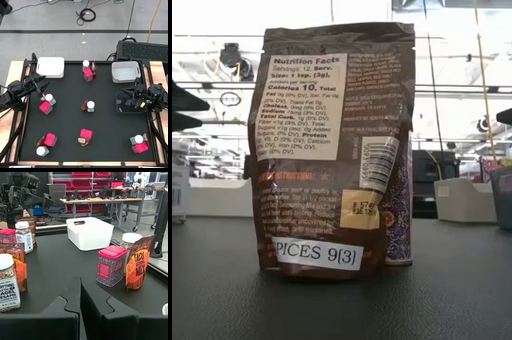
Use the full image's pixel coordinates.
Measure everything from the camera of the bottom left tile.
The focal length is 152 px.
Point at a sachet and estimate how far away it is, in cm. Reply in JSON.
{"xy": [140, 263], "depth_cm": 33.5}
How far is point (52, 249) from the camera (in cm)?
58.2
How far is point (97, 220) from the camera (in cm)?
66.3
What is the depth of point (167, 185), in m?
3.697
